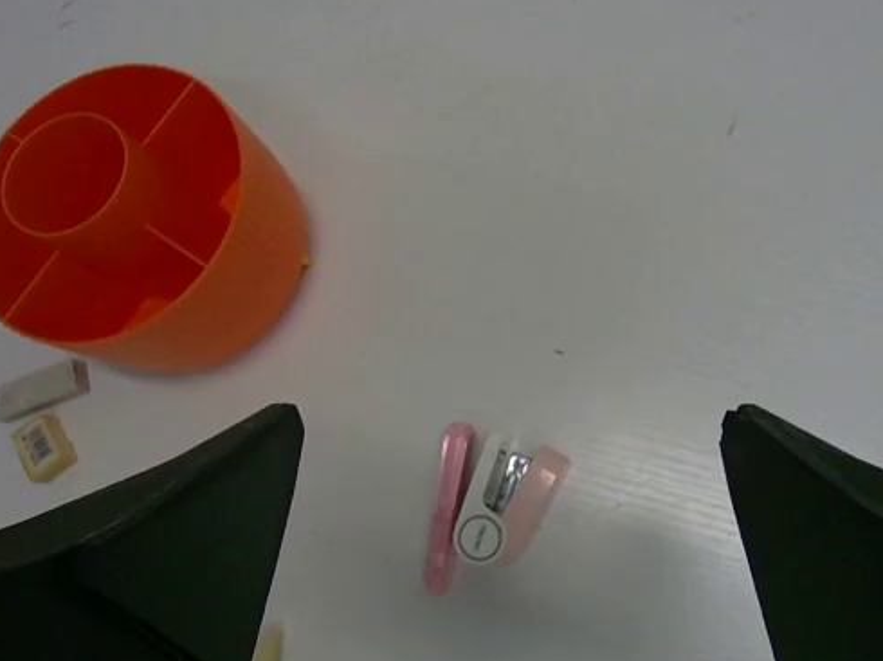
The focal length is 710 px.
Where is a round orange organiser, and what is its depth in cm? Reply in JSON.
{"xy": [136, 226], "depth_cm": 32.4}
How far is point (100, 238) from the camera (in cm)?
31.4
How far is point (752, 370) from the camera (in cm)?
36.3
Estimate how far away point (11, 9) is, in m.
0.51
